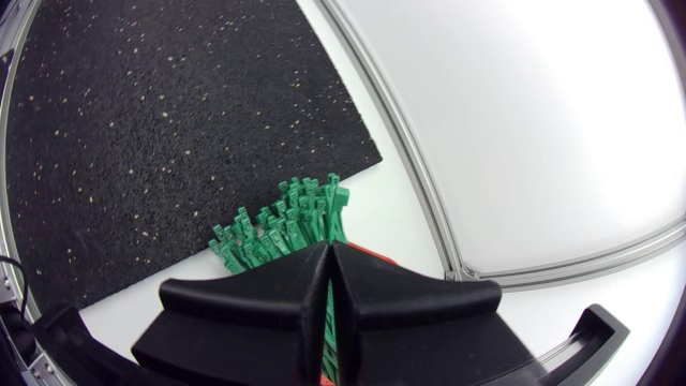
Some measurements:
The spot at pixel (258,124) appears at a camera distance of 314 millimeters.
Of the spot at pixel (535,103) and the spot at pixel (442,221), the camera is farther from the spot at pixel (442,221).
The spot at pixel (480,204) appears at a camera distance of 460 millimeters.
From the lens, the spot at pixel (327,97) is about 410 millimeters away.
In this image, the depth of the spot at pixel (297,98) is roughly 368 millimeters.
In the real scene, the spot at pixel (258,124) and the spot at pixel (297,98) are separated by 89 millimeters, point to point.
